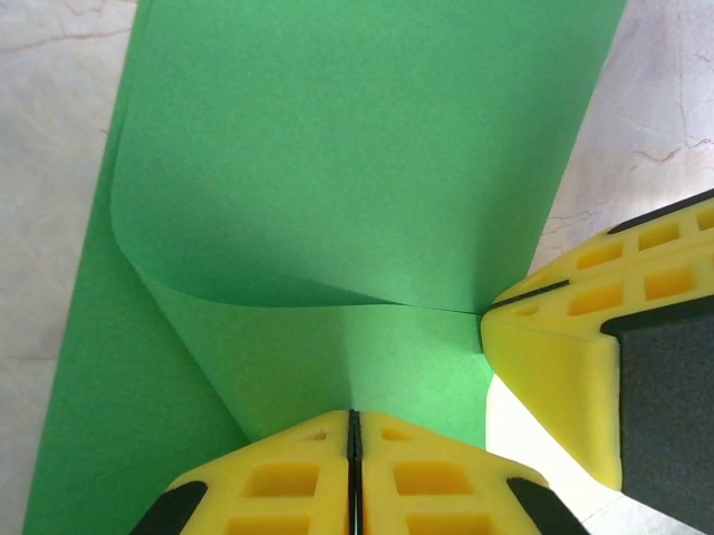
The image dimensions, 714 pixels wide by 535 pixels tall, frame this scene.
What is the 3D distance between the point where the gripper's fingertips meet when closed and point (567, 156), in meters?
0.088

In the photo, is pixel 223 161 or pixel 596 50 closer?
pixel 223 161

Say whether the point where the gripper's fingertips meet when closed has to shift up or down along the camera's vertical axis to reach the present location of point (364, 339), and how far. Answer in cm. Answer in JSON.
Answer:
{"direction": "up", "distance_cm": 2.1}

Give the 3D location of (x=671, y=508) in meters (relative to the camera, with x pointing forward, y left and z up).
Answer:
(0.078, -0.057, -0.043)

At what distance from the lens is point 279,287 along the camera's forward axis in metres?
0.078

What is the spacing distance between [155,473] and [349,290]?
0.153 ft

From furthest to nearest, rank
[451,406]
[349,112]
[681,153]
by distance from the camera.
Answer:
1. [681,153]
2. [451,406]
3. [349,112]

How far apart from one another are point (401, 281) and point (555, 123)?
2.27 inches

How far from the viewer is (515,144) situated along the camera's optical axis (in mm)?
102

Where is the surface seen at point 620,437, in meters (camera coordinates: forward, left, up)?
(0.077, -0.048, -0.030)

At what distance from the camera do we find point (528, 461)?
140 mm

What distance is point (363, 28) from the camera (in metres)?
0.075

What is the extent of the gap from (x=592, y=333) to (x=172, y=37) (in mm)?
80

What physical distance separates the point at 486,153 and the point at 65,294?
0.279 ft

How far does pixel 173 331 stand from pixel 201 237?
0.016 metres

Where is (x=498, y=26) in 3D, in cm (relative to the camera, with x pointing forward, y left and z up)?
(9.1, -3.1, 5.1)

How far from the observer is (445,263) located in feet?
0.324

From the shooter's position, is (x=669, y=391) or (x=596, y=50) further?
(x=596, y=50)

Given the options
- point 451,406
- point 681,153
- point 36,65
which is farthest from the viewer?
point 681,153

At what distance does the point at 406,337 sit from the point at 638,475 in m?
0.049

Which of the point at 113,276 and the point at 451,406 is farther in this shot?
the point at 451,406

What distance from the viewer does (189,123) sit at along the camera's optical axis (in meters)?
0.064

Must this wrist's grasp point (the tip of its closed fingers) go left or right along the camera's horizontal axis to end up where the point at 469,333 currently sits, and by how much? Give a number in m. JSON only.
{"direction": "right", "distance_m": 0.028}

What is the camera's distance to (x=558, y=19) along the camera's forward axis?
0.329ft

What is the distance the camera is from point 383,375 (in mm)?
96

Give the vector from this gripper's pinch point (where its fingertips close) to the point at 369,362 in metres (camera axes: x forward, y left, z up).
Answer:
(0.000, -0.003, 0.015)

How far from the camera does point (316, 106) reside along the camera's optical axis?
74mm
